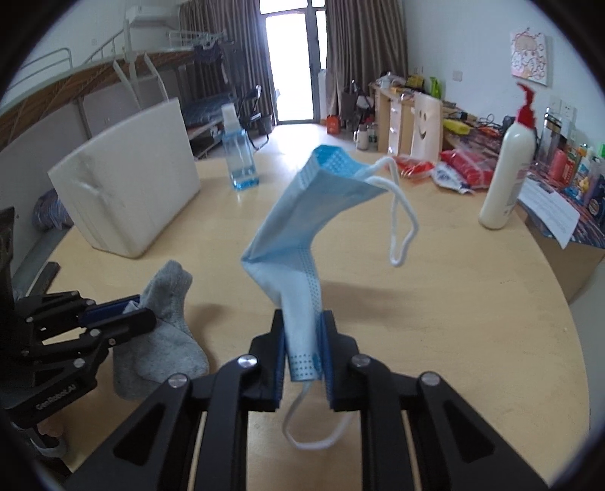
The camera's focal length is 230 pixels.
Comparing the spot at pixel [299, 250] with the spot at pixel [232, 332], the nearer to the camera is the spot at pixel [299, 250].
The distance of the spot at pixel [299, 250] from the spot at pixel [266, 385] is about 8.6 centimeters.
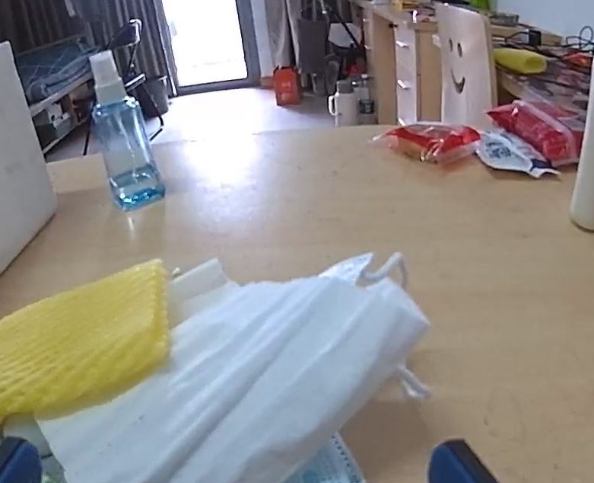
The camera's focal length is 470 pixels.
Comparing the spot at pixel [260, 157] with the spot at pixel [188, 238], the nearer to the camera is the spot at pixel [188, 238].
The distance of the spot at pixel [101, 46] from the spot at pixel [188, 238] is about 357.5 centimeters.
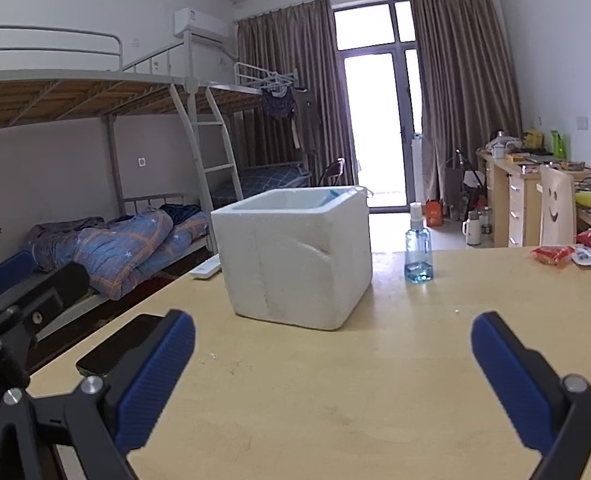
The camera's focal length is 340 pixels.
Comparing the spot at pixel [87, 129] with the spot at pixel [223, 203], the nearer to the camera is the spot at pixel [87, 129].
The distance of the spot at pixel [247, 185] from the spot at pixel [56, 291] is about 357.4 centimeters.
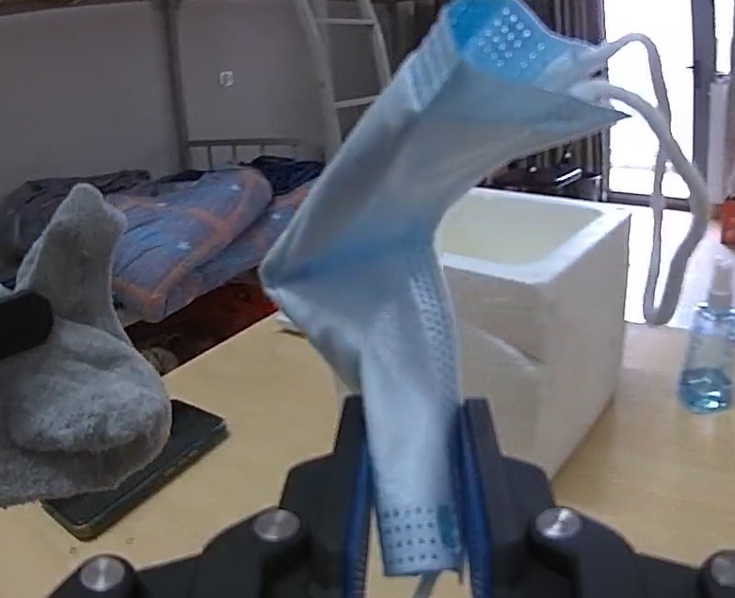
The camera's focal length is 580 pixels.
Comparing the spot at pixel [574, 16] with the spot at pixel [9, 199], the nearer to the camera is the spot at pixel [9, 199].
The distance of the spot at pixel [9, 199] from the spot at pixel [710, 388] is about 231.6 centimeters.
